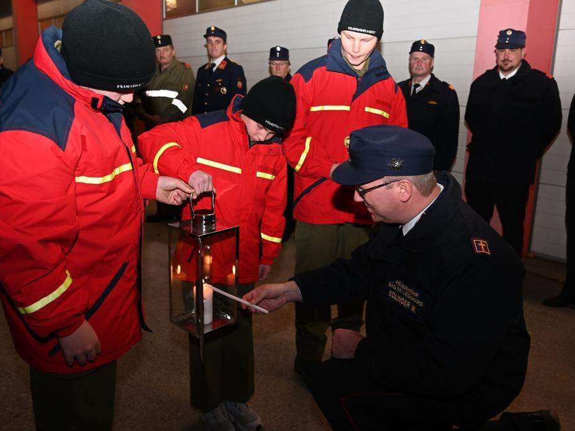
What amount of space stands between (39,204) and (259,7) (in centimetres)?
765

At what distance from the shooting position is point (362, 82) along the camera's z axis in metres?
3.17

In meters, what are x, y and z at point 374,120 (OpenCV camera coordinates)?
(0.55, -0.60, 3.22)

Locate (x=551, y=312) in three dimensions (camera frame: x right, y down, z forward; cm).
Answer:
(234, 86, 449)

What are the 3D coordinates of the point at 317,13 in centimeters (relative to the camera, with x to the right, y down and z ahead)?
(44, -292, 734)

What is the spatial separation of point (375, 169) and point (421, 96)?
12.6 ft

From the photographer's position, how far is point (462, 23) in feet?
19.0

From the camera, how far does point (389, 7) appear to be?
654 centimetres

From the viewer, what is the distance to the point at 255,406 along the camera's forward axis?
3.15m

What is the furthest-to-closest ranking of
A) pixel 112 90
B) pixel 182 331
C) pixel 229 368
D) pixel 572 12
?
1. pixel 572 12
2. pixel 182 331
3. pixel 229 368
4. pixel 112 90

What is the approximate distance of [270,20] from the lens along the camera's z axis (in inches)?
322

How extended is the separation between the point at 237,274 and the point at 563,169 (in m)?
4.46

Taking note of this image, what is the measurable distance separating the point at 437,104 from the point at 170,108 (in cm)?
351

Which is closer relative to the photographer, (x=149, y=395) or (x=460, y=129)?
(x=149, y=395)

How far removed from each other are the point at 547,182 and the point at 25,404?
539 centimetres

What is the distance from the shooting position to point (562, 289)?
4713 millimetres

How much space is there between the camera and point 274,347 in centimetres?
384

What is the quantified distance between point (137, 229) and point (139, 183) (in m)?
0.20

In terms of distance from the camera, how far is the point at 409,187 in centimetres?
194

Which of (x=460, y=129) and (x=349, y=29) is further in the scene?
(x=460, y=129)

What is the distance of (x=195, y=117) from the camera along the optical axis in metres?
2.64

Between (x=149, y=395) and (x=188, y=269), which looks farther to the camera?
(x=149, y=395)

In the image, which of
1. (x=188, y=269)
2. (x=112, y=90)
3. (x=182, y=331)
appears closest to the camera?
(x=112, y=90)
